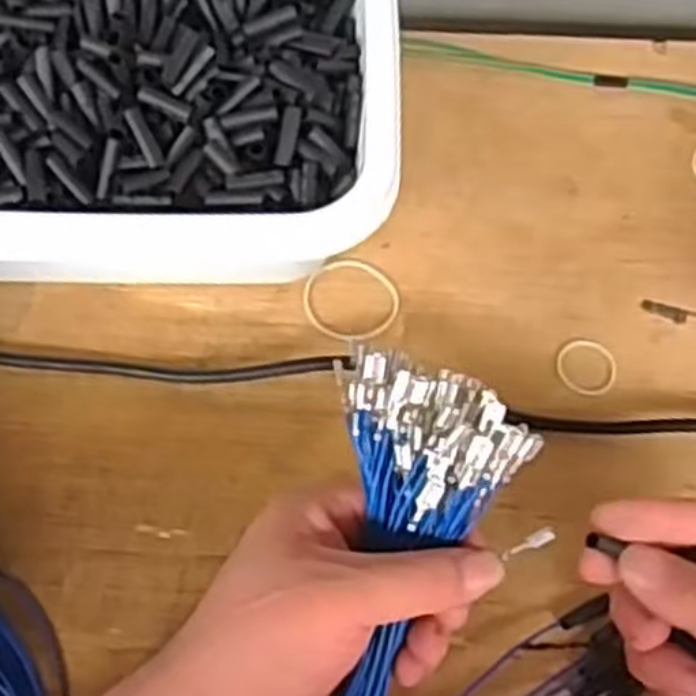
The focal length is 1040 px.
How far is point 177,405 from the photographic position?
1.629 feet

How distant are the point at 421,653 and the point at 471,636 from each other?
0.07m

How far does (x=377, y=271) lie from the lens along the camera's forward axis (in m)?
0.54

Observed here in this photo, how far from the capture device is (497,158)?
57.1cm

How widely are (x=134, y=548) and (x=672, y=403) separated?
0.27 meters

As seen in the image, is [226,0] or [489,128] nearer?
[226,0]

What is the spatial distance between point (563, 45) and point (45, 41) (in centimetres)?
28.8

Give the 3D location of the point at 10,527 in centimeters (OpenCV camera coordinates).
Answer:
(-15.4, 8.2, 46.6)

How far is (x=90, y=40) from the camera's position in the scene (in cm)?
47.8

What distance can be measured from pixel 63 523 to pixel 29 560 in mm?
22

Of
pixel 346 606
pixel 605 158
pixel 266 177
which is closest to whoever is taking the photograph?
pixel 346 606

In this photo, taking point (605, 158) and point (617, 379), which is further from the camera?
point (605, 158)

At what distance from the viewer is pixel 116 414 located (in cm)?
49.3

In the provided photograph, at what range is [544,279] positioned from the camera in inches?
21.09

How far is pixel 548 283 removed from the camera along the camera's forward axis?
1.752ft

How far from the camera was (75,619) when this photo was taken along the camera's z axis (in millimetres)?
447

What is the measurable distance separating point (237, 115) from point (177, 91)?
2.8 centimetres

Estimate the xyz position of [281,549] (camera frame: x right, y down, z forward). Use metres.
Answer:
(-0.024, 0.073, 0.373)

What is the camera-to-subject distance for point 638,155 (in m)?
0.58

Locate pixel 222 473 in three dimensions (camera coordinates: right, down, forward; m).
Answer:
(-0.059, 0.059, 0.482)

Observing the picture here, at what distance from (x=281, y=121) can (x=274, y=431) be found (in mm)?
140

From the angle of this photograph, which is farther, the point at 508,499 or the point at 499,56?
the point at 499,56

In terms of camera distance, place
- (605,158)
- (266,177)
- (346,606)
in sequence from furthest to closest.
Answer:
(605,158) → (266,177) → (346,606)
